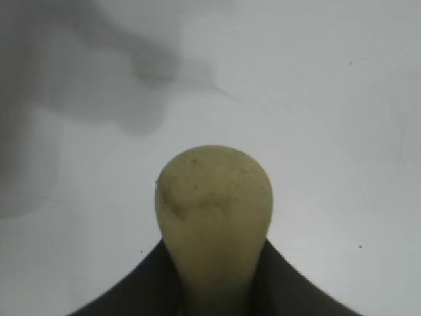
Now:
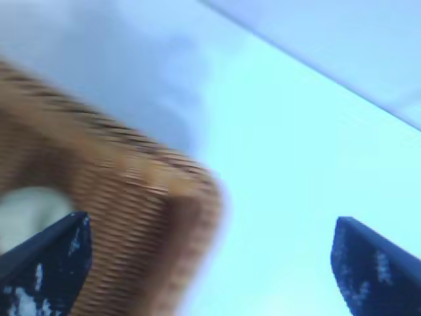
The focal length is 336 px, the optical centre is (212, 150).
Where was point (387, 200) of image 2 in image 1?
out of view
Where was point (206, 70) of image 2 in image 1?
out of view
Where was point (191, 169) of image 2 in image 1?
out of view
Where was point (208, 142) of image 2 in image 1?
out of view
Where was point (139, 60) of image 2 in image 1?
out of view
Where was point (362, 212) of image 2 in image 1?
out of view
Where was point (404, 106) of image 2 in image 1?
out of view
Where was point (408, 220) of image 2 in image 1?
out of view
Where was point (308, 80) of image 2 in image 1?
out of view
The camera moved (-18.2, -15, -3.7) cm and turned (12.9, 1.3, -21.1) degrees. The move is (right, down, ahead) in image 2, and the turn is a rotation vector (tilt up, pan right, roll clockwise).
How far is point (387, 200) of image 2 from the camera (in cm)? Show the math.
Match in image 1: out of view, so can't triangulate
Depth by eye ≈ 32.3 cm
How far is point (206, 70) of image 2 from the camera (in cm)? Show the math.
Match in image 1: out of view, so can't triangulate
Depth by eye ≈ 32.2 cm
